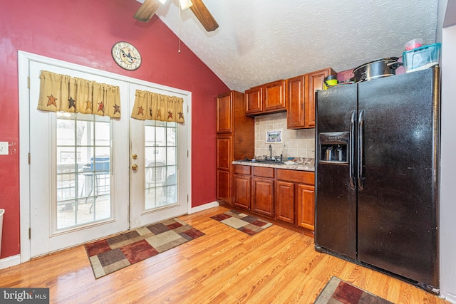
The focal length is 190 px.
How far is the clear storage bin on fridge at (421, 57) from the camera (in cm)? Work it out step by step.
Edge pixels: (402, 62), (440, 51)
Physical size ≈ 33.1 cm
Size in pixels = √((440 - 402)² + (62 - 51)²) = 40 px
Distance = focal length · physical size / size in pixels = 190 · 33.1 / 40 = 157.2 cm
